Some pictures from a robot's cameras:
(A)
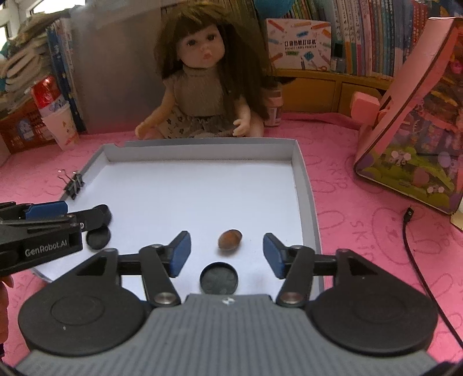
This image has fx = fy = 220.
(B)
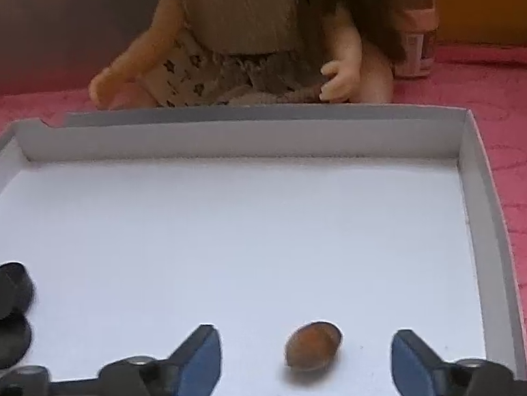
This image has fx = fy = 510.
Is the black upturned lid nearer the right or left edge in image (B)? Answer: left
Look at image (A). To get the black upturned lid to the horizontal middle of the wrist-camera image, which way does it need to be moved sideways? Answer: right
